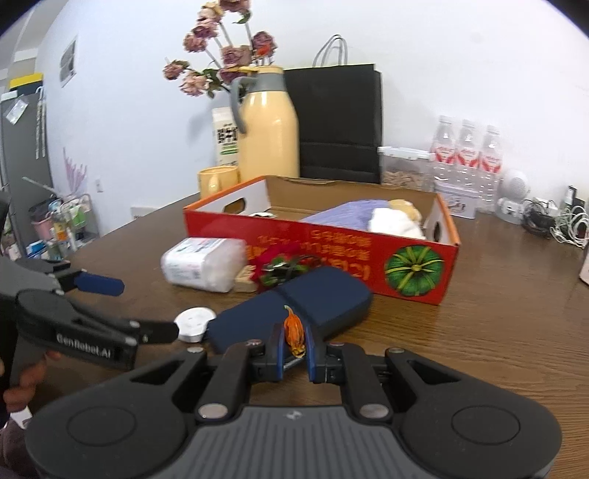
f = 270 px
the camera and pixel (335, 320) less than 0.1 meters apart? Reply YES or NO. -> NO.
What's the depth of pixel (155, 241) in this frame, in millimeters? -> 431 millimeters.
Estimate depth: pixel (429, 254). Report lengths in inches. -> 9.3 inches.
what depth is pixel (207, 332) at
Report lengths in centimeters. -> 21.4 centimeters.
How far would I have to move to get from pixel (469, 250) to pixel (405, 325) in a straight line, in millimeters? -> 244 millimeters.
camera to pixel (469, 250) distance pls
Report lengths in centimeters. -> 38.2 centimeters.
